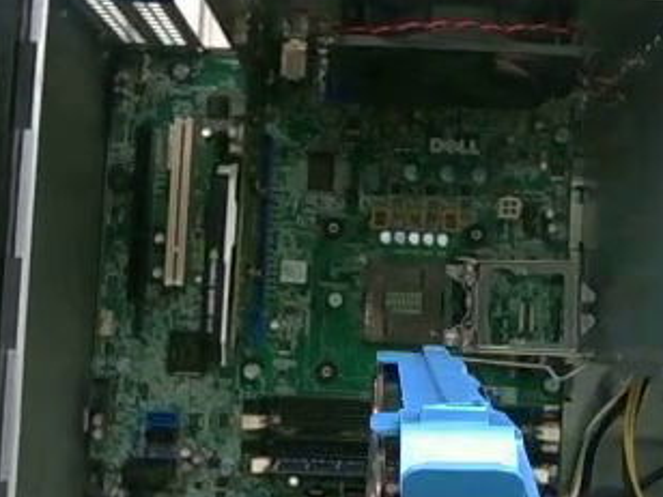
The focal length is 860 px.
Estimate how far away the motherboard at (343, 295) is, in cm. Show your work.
Actual size ≈ 24.4 cm
Opposite edges: (102, 277), (579, 313)
Size in pixels = √((579 - 102)² + (313 - 277)²) = 478 px
Distance = focal length × actual size / size in pixels = 860 × 24.4 / 478 = 43.9 cm
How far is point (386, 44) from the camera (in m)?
0.310
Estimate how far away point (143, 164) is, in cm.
43.6
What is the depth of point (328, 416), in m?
0.434
